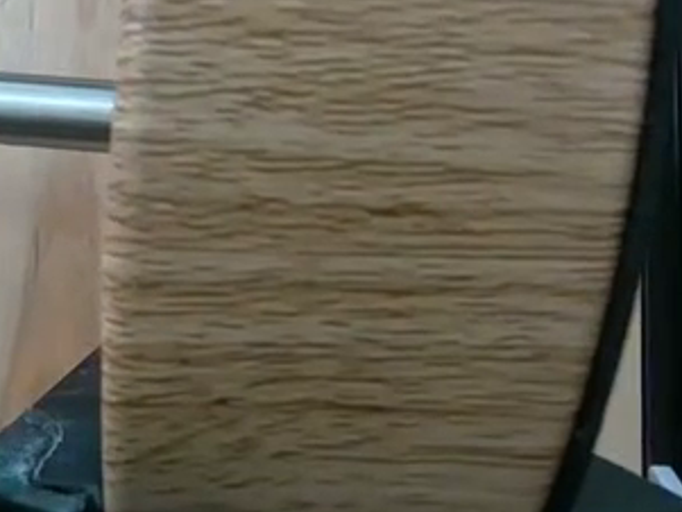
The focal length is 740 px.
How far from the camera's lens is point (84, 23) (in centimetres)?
17.6

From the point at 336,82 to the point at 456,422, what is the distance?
29 millimetres

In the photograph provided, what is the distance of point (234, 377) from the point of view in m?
0.060

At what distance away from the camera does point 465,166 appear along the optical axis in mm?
60

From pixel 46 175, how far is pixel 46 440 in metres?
0.120

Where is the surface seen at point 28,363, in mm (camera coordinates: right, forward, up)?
(-75, 167, -26)

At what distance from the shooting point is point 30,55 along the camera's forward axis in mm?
171

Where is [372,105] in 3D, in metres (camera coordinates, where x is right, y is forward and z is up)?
(0.002, 0.058, 0.012)

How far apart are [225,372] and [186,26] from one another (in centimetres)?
2.8

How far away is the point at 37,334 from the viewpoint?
168 mm

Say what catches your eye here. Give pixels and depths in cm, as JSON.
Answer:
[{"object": "round wooden disc", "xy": [370, 155], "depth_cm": 5.9}]

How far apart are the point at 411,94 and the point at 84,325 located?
0.446ft

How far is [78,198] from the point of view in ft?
0.570

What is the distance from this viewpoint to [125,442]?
6.0 centimetres

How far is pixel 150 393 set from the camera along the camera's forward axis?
59 mm
